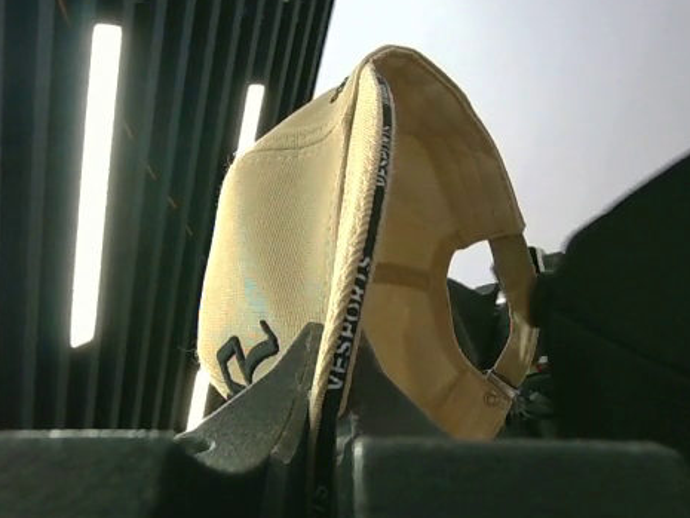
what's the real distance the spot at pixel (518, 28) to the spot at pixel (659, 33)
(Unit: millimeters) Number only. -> 163
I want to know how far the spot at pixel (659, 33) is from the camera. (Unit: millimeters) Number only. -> 660
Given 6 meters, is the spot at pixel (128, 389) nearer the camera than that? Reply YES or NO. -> YES
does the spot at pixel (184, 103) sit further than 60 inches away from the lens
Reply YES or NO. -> YES
